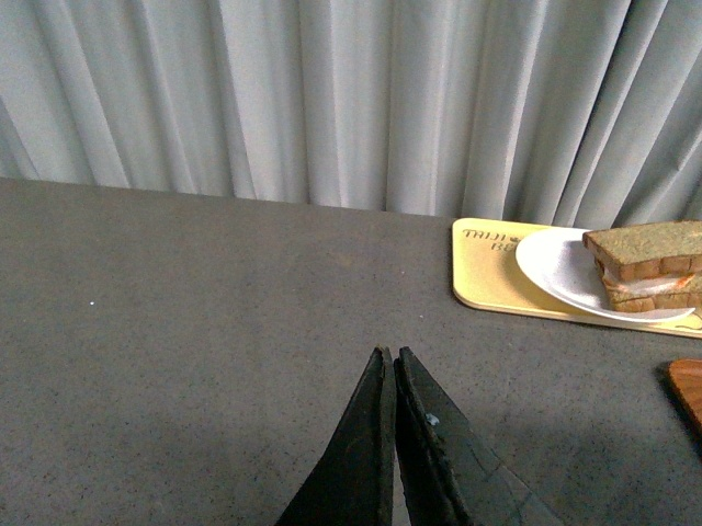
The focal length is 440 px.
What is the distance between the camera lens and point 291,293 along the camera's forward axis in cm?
53.9

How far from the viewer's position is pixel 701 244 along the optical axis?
18.24 inches

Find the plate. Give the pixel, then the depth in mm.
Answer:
(554, 267), 575 mm

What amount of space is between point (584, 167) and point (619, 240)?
0.165m

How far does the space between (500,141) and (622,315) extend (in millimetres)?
293

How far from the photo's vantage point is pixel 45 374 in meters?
0.420

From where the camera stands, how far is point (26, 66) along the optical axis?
68.8cm

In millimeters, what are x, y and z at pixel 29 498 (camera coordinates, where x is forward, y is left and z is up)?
(316, 234, -166)

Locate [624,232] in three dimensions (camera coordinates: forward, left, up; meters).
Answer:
(0.526, -0.332, 0.044)

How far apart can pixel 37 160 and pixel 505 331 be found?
2.677ft

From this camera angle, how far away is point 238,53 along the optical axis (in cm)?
61.1

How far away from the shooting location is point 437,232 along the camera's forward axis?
0.678m

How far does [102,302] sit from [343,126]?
409 mm

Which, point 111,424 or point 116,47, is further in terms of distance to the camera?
point 116,47

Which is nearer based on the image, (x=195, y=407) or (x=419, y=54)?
(x=195, y=407)

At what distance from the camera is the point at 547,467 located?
0.342 metres

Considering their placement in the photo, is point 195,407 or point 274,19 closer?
point 195,407

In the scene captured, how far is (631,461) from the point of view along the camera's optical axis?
13.65 inches
